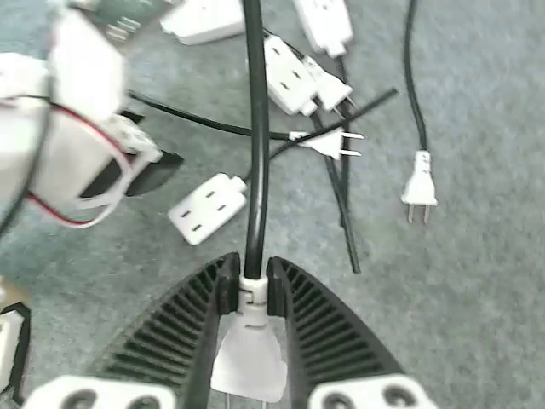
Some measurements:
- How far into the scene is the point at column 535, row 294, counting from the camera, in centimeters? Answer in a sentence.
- I'd say 30.3 centimetres.
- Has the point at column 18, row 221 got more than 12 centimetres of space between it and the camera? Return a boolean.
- True
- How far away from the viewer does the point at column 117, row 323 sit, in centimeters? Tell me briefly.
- Roughly 28.1 centimetres from the viewpoint.
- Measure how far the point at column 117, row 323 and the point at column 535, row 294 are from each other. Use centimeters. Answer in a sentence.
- I get 31.9 centimetres.
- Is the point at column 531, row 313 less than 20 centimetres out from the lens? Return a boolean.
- False
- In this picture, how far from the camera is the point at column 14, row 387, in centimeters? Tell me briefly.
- 26.8 centimetres or so.
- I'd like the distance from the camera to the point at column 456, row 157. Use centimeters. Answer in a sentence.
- The depth is 30.4 centimetres.
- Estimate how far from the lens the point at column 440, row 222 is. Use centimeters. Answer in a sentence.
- I'd say 30.0 centimetres.
